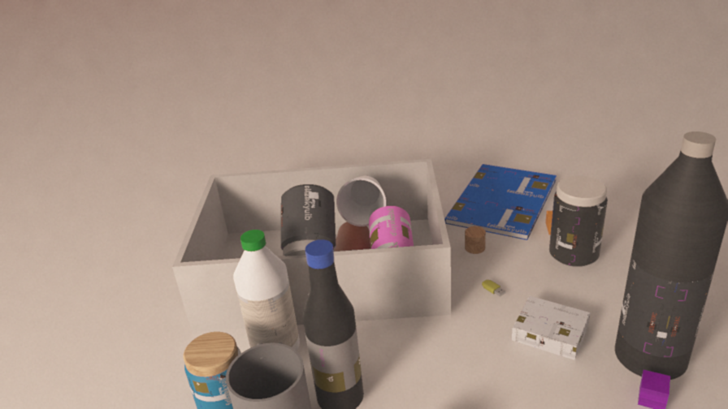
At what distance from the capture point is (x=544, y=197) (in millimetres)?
1126

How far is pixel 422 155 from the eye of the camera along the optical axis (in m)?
1.33

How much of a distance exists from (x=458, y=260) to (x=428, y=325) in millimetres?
160

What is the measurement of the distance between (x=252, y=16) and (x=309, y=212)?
1.81 metres

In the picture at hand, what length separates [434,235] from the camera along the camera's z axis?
0.99m

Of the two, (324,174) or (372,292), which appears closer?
(372,292)

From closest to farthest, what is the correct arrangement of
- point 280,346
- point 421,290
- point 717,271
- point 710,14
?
1. point 280,346
2. point 421,290
3. point 717,271
4. point 710,14

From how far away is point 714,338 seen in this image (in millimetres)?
817

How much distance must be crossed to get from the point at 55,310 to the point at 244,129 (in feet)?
2.21

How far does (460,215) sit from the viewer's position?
1098 millimetres

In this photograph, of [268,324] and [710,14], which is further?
[710,14]

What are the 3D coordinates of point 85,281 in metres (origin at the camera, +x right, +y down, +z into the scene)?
(-0.466, 0.129, 1.038)

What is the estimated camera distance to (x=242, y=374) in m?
0.71

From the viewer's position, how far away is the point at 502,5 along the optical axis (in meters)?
2.31

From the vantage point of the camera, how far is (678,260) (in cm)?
67.3

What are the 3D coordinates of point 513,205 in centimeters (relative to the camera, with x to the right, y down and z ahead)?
(26.8, 0.2, 111.2)

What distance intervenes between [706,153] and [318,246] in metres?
0.41
